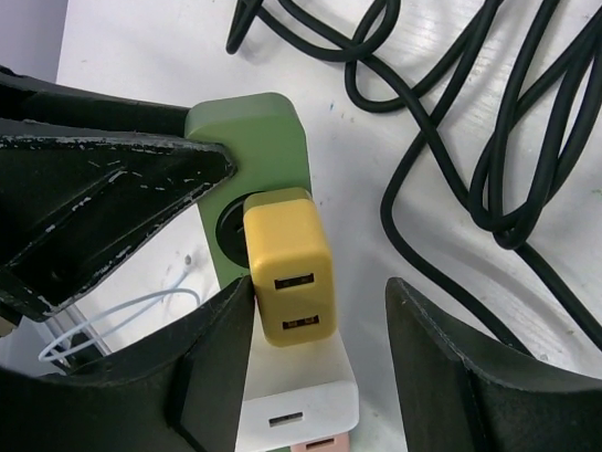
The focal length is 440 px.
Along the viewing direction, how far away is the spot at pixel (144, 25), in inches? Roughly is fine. The camera is 15 inches from the spot at pixel (144, 25).
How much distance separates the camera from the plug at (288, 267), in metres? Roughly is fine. 0.13 metres or so.
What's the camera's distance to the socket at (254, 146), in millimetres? Around 163 millimetres.
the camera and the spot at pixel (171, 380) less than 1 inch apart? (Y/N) N
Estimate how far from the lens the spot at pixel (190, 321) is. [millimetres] That's 103 millimetres.
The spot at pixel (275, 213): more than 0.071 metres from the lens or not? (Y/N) Y
